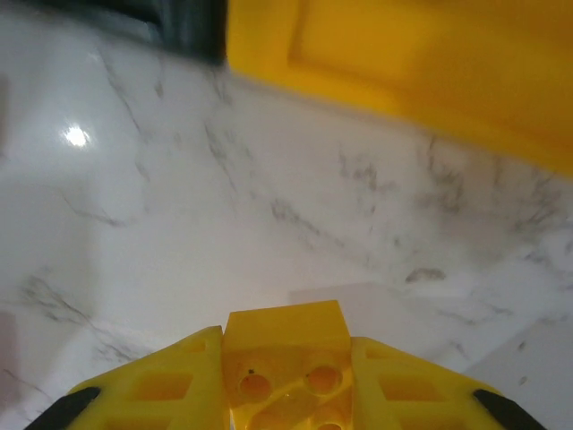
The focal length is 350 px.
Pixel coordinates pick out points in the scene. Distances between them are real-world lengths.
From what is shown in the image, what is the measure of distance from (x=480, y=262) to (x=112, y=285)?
13.7 centimetres

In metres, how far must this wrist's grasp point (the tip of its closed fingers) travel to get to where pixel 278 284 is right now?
0.040

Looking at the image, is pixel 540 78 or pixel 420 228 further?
pixel 420 228

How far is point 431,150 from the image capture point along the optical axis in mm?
125

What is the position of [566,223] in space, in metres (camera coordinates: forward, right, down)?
(0.129, 0.104, 0.002)

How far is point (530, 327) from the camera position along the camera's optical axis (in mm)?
135

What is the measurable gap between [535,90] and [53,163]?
0.490ft

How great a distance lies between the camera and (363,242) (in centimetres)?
12.9

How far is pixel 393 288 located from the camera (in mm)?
132

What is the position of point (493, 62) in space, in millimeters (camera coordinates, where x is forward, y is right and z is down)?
(82, 49, -37)

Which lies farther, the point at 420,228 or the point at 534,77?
the point at 420,228

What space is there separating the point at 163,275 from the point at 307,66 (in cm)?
8.8

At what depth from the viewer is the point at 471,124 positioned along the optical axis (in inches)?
3.76

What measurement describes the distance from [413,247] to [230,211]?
0.068 meters

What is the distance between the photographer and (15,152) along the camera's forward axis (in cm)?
12.3

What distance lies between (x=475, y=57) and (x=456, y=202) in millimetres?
58

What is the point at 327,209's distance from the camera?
0.418ft

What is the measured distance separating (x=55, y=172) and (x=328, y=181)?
3.83 inches

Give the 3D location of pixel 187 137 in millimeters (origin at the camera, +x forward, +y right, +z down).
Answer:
(123, -35, -28)

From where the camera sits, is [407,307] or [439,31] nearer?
[439,31]

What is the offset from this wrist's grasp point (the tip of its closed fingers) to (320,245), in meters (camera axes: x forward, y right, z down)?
(0.036, 0.012, -0.026)

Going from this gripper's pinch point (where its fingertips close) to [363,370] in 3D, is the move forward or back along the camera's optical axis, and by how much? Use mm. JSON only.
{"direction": "back", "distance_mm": 23}

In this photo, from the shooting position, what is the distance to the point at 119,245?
0.128 m

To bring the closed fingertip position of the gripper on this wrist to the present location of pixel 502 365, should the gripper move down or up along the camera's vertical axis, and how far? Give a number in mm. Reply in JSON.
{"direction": "down", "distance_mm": 22}

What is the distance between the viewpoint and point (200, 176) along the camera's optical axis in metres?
0.125
